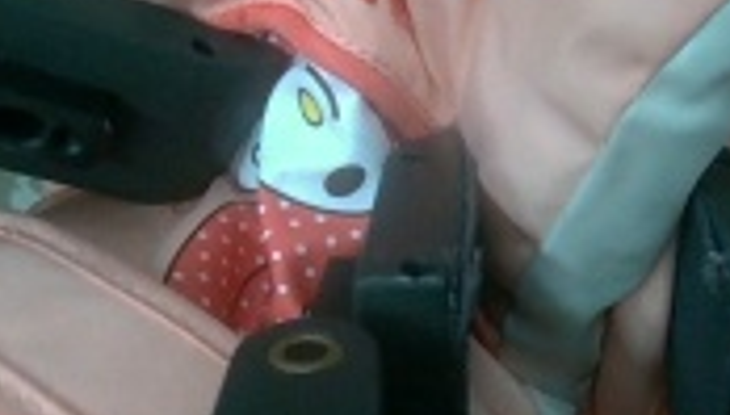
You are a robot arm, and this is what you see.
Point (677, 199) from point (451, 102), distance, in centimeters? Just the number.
2.7
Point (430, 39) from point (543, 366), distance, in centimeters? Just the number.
3.7
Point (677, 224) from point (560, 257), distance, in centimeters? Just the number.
1.2
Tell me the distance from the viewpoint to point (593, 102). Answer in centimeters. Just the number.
7.8
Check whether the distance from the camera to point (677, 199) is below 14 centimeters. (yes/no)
yes
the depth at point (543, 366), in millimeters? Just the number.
94
